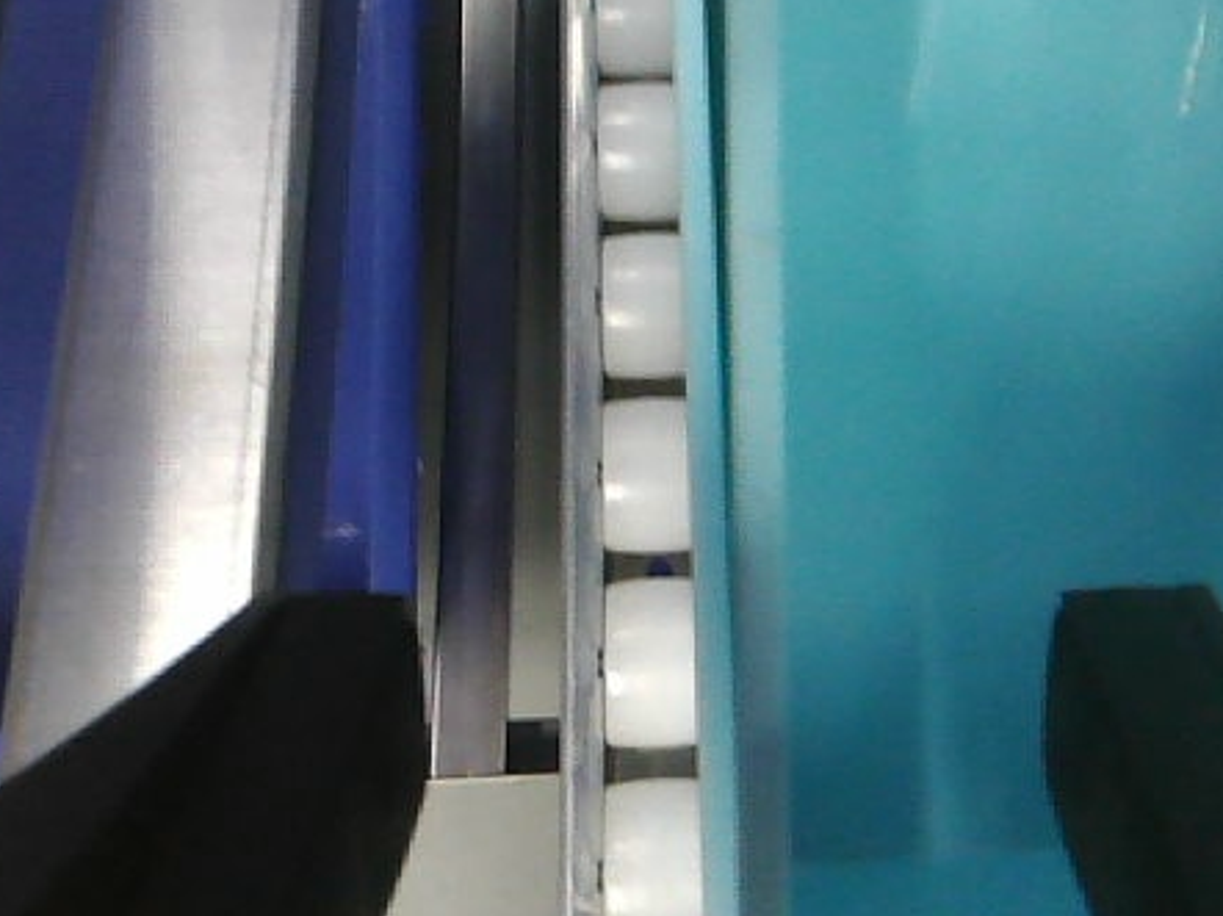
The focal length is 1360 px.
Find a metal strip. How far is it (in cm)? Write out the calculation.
Position in the image: (156, 513)
Opposite edges: (82, 211), (298, 243)
Size in the image = √((298 - 82)² + (243 - 211)²) = 218 px
Actual size ≈ 3.8 cm
Depth = focal length · actual size / size in the image = 1360 · 3.8 / 218 = 23.7 cm
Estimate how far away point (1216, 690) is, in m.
0.092
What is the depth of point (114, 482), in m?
0.233
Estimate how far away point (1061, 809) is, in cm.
10.6
